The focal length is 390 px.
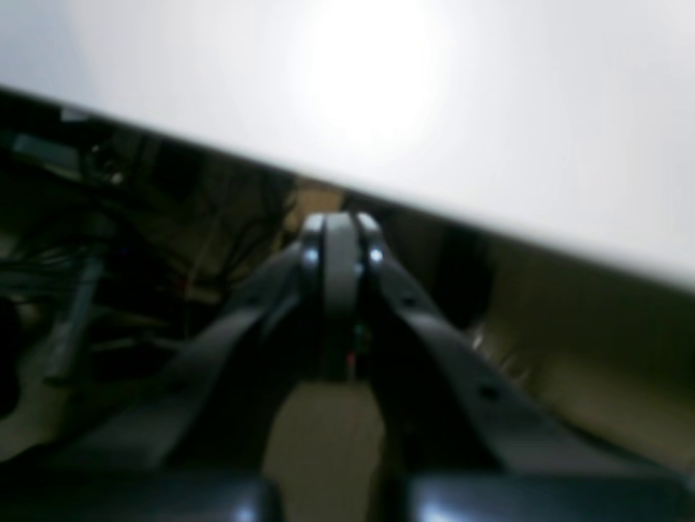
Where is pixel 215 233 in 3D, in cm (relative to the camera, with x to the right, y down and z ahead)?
(-31.5, -6.4, 92.3)

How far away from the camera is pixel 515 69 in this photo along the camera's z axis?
0.656ft

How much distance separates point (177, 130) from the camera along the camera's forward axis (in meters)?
0.19

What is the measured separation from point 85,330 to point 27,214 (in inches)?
13.17

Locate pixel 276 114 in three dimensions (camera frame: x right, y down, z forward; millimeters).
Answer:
(-35, -73, 195)

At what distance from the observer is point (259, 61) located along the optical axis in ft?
0.65

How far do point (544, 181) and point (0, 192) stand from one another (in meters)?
1.23

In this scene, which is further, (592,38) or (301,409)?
(301,409)

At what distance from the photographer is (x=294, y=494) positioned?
2.891 feet

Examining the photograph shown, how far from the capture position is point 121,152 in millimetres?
640

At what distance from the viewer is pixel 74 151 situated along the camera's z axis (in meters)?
0.61

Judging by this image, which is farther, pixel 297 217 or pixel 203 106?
pixel 297 217

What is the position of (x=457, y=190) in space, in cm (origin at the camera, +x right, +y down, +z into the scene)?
(5.0, -3.3, 18.5)

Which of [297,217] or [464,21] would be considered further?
[297,217]

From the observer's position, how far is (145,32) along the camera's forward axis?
0.655 feet

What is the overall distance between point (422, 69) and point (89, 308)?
941 millimetres

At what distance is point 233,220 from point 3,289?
452 millimetres

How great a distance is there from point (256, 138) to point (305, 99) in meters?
0.03

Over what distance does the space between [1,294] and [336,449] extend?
2.396 ft

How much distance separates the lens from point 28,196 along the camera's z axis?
36.98 inches

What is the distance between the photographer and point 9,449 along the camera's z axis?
85.4 centimetres
